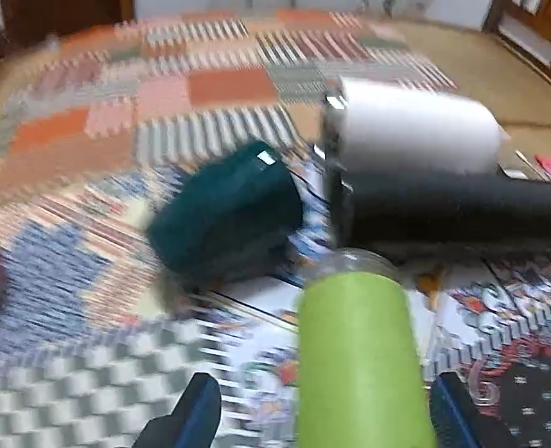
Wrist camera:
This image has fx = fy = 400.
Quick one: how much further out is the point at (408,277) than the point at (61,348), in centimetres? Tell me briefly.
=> The point at (408,277) sits 4.3 cm further back.
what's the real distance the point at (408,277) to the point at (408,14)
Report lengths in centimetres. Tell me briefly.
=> roughly 222.5 cm
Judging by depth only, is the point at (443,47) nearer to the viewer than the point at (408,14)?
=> yes
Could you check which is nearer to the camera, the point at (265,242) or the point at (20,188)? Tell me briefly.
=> The point at (265,242) is in front.
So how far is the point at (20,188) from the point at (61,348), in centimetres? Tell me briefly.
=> Straight line: 50.0 cm.
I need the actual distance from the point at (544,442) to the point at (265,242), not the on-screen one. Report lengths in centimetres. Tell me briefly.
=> Somewhere around 21.2 cm.
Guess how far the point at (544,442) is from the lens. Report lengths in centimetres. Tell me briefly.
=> It's roughly 16.8 cm from the lens.
